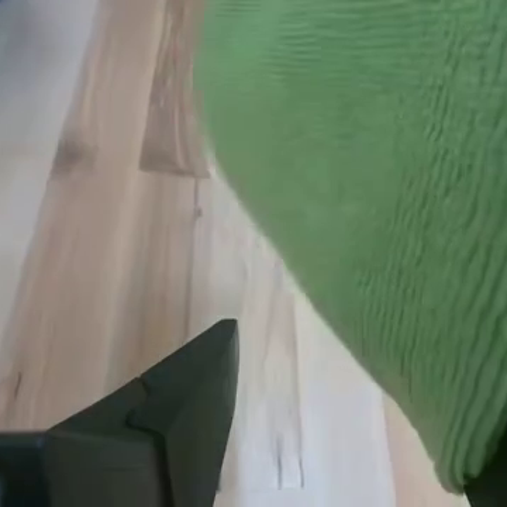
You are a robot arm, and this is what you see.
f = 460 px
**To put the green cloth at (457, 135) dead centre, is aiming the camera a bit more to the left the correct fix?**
no

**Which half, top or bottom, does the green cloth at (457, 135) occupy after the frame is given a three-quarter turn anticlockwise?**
bottom

